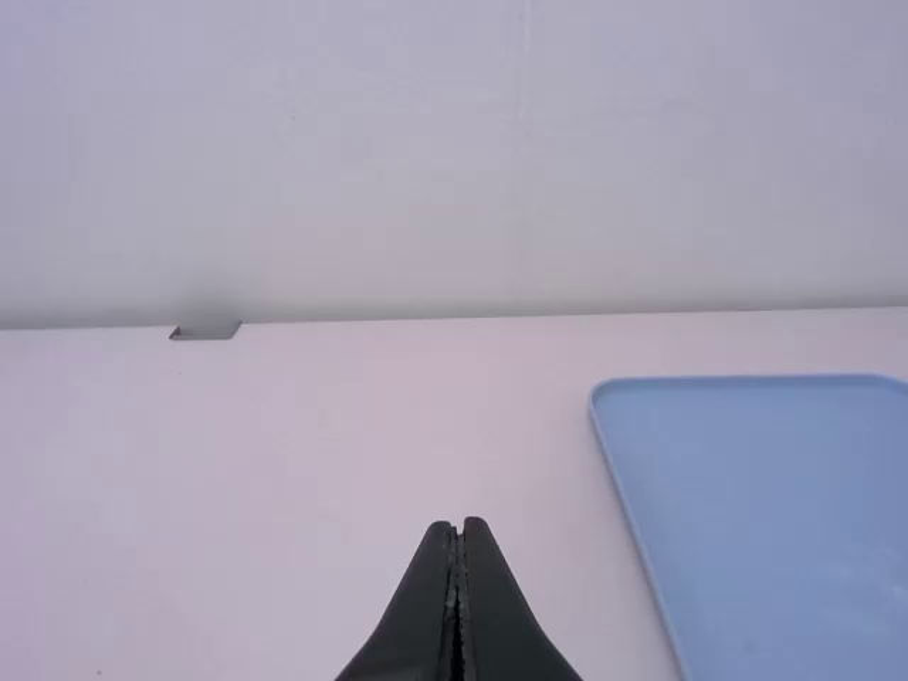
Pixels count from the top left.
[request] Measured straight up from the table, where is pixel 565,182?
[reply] 12.8 cm.
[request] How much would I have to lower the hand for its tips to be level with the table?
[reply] 19.6 cm.
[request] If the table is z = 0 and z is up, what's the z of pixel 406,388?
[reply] 0.0 cm.
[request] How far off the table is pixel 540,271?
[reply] 3.7 cm.
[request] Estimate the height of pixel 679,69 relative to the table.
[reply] 22.6 cm.
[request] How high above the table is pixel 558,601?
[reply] 0.0 cm.
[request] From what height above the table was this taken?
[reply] 27.5 cm.
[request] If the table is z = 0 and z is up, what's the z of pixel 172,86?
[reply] 22.3 cm.
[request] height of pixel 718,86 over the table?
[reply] 21.1 cm.
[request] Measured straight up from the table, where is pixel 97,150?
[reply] 17.1 cm.
